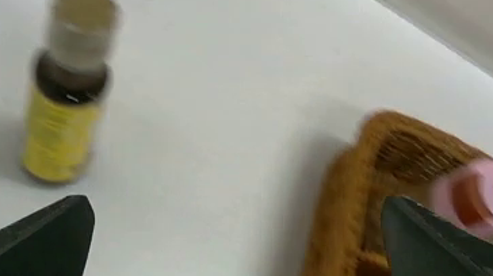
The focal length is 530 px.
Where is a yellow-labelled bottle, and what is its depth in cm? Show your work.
Pixel: (69, 71)
Edge pixels: (33, 78), (107, 89)
Apparent span = √((107 − 33)² + (89 − 78)²) = 75 px
Physical span ≈ 3.4 cm
Distance from the camera = focal length × physical span / apparent span = 530 × 3.4 / 75 = 24.0 cm
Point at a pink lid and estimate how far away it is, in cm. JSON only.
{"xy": [480, 196], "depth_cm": 31.6}
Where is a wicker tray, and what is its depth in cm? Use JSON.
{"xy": [386, 149], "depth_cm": 41.4}
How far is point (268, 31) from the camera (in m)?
0.465
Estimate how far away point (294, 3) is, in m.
0.494
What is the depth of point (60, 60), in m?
0.226
